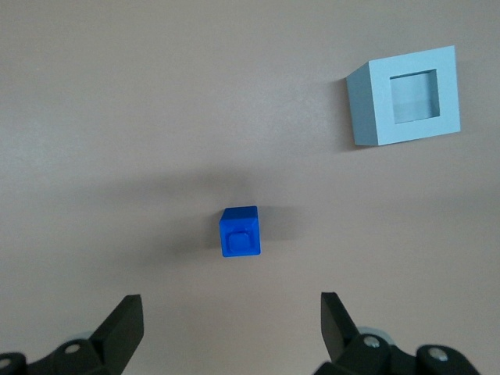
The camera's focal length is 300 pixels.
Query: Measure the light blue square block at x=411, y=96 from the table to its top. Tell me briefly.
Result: It stands 7.9 centimeters high.
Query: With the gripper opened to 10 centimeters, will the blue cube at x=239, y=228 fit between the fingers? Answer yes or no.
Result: yes
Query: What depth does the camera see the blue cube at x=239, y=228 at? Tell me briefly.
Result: Estimated at 35.0 centimeters.
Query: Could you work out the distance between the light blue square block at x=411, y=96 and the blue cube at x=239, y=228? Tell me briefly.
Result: roughly 24.3 centimeters
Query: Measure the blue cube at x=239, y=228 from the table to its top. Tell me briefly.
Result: It stands 7.5 centimeters high.
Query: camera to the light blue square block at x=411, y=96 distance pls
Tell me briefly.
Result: The depth is 33.1 centimeters.
